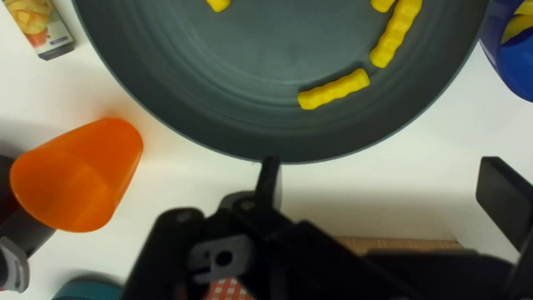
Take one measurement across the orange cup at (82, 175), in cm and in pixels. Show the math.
True span ≈ 7.4 cm
Edges: (62, 135), (106, 223)
Apparent span = √((106 - 62)² + (223 - 135)²) = 98 px
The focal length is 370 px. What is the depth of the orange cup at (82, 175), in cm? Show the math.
Distance from the camera = focal length · true span / apparent span = 370 · 7.4 / 98 = 27.9 cm
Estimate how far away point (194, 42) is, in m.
0.267
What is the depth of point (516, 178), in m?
0.134
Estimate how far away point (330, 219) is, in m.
0.366
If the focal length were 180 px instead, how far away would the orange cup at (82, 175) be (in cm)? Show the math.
Distance from the camera = focal length · true span / apparent span = 180 · 7.4 / 98 = 13.6 cm
